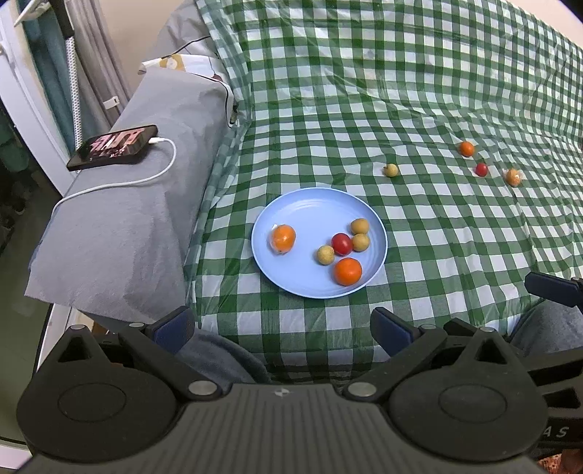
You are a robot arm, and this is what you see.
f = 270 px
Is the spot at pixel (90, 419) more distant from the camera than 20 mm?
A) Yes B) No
A
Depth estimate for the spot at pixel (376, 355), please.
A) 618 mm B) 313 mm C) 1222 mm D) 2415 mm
B
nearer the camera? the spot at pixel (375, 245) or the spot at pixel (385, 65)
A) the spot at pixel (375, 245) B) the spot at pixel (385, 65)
A
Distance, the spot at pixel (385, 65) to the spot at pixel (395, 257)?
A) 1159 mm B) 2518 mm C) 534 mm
C
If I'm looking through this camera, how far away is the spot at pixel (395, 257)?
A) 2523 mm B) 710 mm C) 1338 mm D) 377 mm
D
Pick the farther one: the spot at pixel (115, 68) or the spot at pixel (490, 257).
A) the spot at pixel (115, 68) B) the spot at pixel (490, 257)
A
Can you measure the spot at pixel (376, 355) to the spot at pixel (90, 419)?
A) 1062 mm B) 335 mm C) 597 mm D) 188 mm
B
